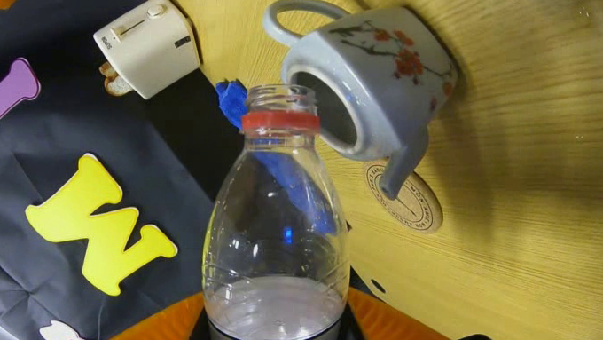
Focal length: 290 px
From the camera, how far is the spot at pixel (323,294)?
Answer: 3.7 inches.
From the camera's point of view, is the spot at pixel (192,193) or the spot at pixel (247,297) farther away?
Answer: The spot at pixel (192,193).
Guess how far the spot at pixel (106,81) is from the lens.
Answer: 19.0 inches.
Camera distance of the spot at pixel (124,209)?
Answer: 22.7 inches.
